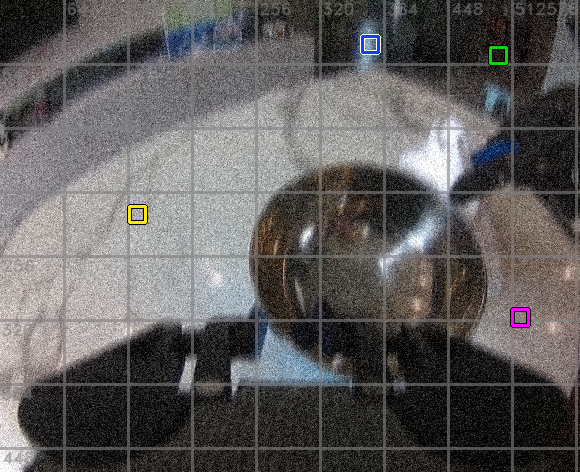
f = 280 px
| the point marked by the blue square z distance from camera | 140.0 cm. |
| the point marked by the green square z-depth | 254.1 cm. |
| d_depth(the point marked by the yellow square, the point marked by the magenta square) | 8.8 cm. |
